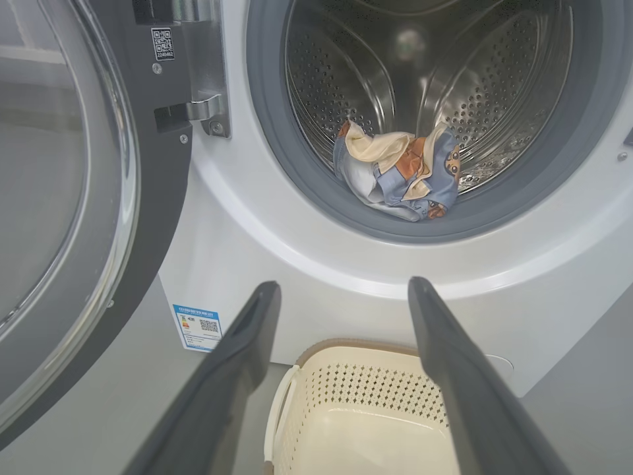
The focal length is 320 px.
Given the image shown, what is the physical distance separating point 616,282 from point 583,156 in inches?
6.52

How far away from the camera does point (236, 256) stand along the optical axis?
0.39 metres

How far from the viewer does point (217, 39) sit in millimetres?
263

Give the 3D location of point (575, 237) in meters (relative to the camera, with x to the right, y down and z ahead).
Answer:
(0.274, 0.001, 0.308)

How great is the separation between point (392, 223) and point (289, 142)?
0.14 metres

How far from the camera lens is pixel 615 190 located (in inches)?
10.88

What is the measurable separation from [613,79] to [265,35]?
28.5 centimetres

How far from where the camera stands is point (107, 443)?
0.44 meters

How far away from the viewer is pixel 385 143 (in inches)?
14.21

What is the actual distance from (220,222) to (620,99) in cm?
39.5

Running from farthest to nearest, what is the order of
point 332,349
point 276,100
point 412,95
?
point 412,95 > point 332,349 > point 276,100

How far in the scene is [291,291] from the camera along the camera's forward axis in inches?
16.14

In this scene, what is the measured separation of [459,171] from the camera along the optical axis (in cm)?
35.1

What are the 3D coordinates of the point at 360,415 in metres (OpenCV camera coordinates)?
(0.066, 0.269, 0.484)

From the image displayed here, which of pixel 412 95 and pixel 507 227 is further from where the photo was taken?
pixel 412 95

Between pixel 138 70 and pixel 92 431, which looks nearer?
pixel 138 70

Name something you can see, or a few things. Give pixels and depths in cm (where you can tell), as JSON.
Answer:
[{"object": "grey-blue gasket", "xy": [291, 154], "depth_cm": 31.7}, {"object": "washing machine door", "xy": [31, 218]}, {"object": "steel drum", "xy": [432, 73], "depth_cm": 54.0}]

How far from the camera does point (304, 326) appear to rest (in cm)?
44.8
